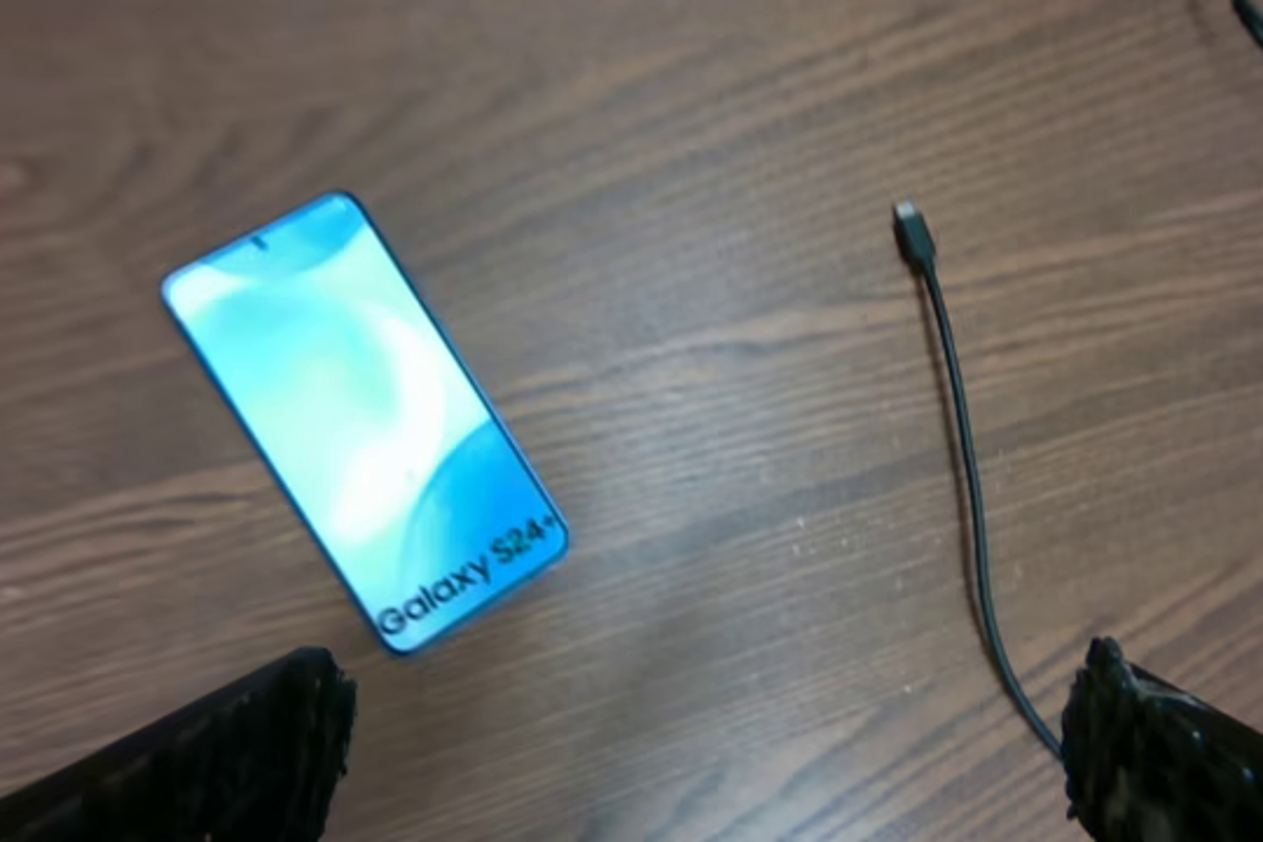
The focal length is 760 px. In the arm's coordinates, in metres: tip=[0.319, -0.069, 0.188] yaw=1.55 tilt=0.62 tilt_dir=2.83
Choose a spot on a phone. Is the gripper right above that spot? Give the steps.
Phone: at (403, 471)
Going straight down, the gripper lands at: (610, 577)
Gap right in the picture ≈ -0.075 m
Gap up in the picture ≈ 0.037 m
Picture right, in the arm's axes = (cos(yaw), sin(yaw)) = (cos(1.55), sin(1.55)) = (0.021, 1.000)
Picture up, in the arm's axes = (-sin(yaw), cos(yaw)) = (-1.000, 0.021)
Move = gap right × picture right + gap up × picture up = -0.075 × (0.021, 1.000) + 0.037 × (-1.000, 0.021) = (-0.039, -0.074) m
New position = tip + move = (0.319, -0.069) + (-0.039, -0.074) = (0.280, -0.143) m
Length of the move = √((-0.039)² + (-0.074)²) = 0.084 m
Lined up (within 0.02 m)? 0.084 ≥ 0.02, so no
